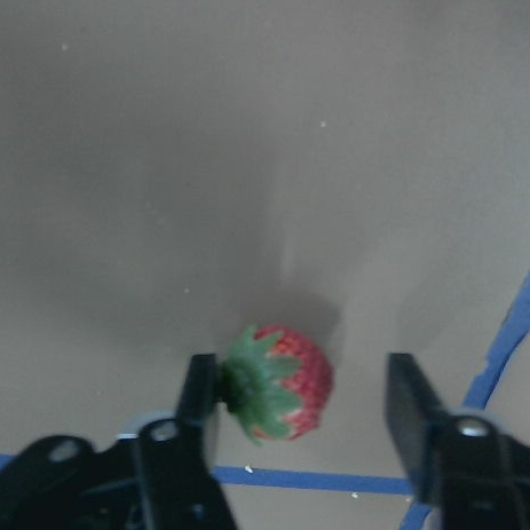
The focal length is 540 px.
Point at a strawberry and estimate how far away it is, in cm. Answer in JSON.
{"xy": [276, 378], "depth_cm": 14.0}
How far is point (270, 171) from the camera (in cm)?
13.5
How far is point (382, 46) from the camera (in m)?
0.120
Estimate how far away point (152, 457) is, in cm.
10.1
